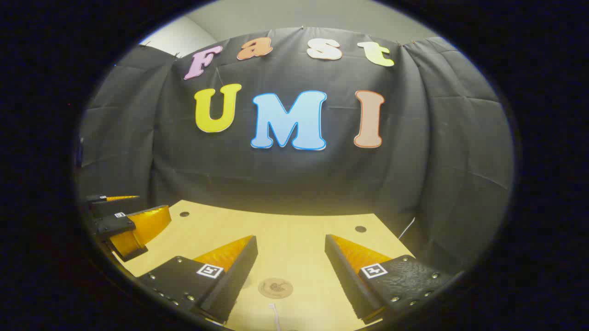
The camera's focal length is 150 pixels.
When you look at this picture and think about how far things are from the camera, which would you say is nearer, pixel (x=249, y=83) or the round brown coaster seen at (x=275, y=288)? The round brown coaster seen at (x=275, y=288).
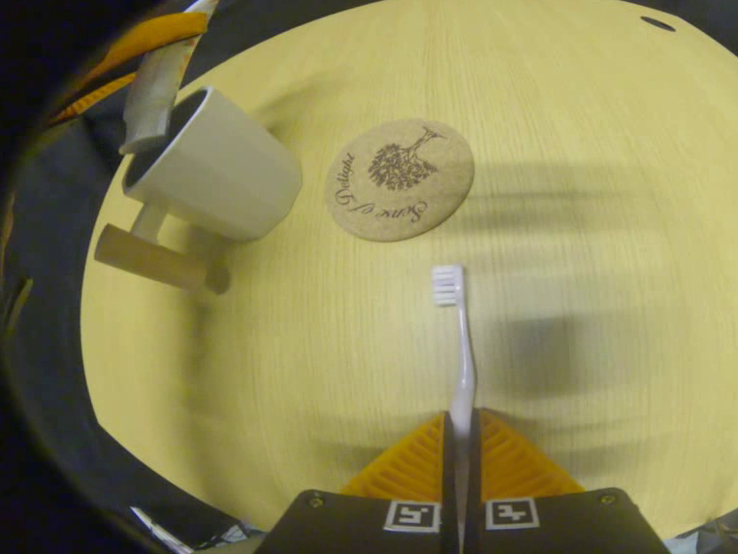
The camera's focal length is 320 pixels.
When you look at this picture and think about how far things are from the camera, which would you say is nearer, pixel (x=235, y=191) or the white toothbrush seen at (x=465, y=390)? The white toothbrush seen at (x=465, y=390).
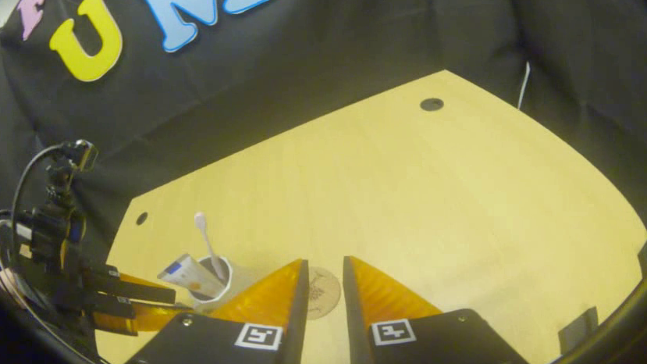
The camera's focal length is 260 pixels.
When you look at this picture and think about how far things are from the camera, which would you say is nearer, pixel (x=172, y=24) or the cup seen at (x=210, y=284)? The cup seen at (x=210, y=284).
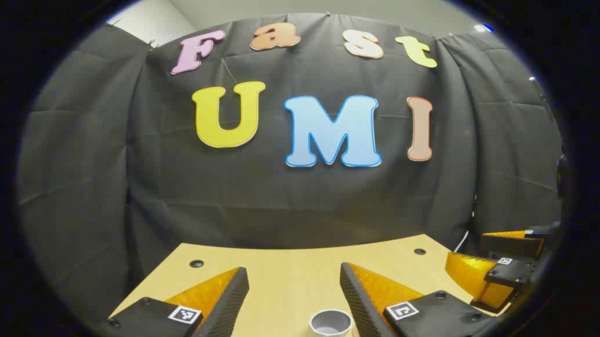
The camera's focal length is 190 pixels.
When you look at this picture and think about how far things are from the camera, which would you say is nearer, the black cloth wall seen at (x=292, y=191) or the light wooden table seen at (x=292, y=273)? The light wooden table.
